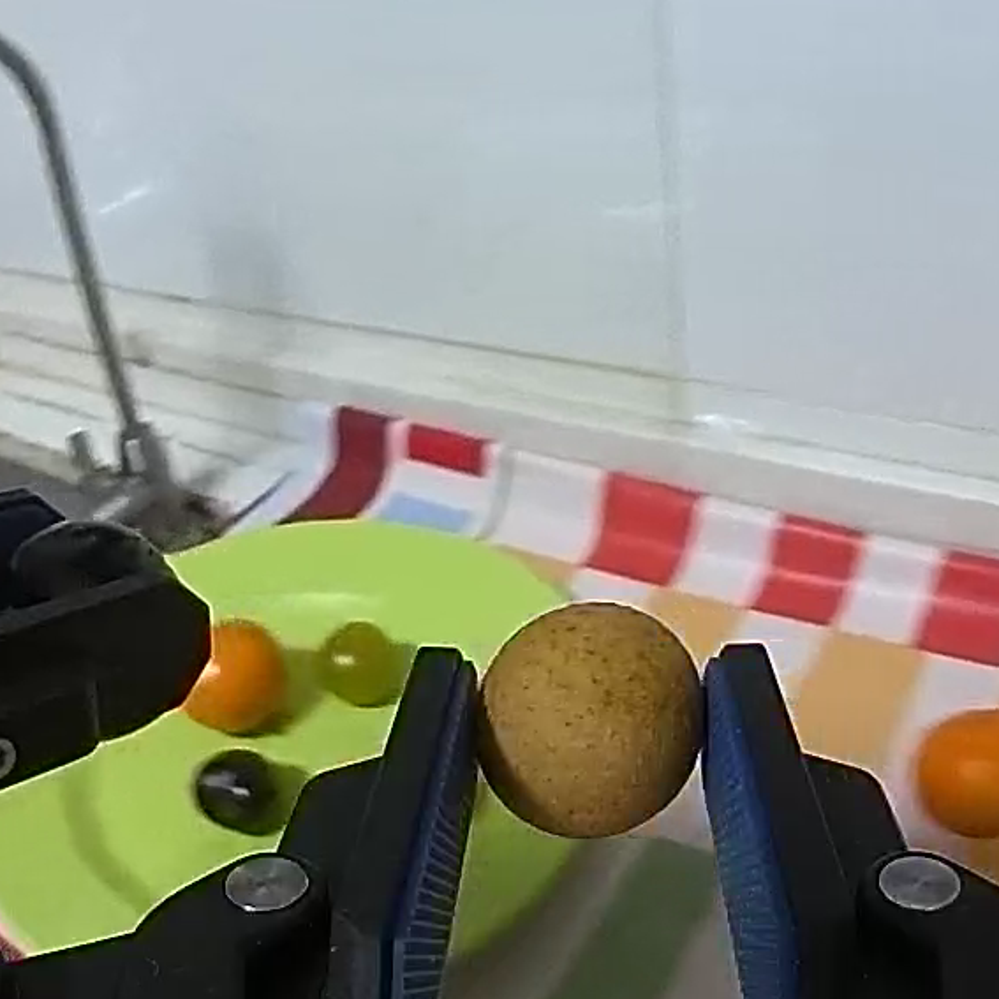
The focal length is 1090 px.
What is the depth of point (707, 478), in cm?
42.4
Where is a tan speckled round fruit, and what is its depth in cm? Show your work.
Position in the image: (589, 717)
Endpoints: (590, 603), (590, 839)
Apparent size = 839 − 603 = 236 px
Actual size ≈ 2.6 cm
Depth = focal length × actual size / apparent size = 1090 × 2.6 / 236 = 12.0 cm
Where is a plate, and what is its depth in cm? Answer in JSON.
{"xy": [80, 850], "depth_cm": 29.7}
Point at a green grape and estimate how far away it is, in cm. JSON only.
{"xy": [360, 659], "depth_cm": 35.1}
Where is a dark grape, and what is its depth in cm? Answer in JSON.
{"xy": [233, 786], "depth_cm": 30.2}
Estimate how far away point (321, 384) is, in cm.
49.9
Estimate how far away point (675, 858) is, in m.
0.302
